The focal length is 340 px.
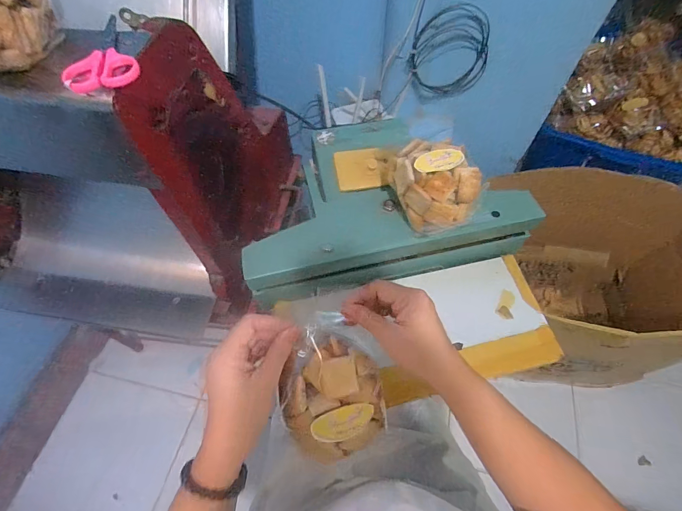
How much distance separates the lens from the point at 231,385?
0.31 meters

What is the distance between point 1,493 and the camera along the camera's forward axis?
0.99 m

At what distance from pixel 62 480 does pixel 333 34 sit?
147.8 centimetres

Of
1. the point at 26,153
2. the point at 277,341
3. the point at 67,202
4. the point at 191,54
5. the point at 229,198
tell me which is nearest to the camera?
the point at 277,341

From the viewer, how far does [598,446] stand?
3.248ft

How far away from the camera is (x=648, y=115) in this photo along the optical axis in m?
1.03

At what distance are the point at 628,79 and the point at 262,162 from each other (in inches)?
49.88

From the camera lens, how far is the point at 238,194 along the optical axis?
0.68 metres

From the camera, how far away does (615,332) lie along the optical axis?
2.734 feet

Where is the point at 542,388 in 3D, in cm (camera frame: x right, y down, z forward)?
(64.5, 42.8, 108.8)

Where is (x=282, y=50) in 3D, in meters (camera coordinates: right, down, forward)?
(-0.153, -0.538, 0.905)

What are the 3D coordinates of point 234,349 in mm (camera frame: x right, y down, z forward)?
(-95, 85, 314)

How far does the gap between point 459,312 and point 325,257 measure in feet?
0.80

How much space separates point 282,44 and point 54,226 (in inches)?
28.16

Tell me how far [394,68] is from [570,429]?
117.2 cm

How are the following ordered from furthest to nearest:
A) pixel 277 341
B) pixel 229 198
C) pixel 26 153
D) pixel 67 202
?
pixel 67 202 → pixel 26 153 → pixel 229 198 → pixel 277 341

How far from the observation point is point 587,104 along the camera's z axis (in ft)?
3.77

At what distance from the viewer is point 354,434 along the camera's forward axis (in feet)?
1.13

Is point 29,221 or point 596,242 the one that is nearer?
point 29,221

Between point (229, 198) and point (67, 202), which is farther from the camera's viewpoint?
point (67, 202)

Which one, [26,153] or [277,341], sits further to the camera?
[26,153]

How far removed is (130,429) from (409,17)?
1.48 m

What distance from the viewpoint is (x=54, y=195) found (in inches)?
31.74
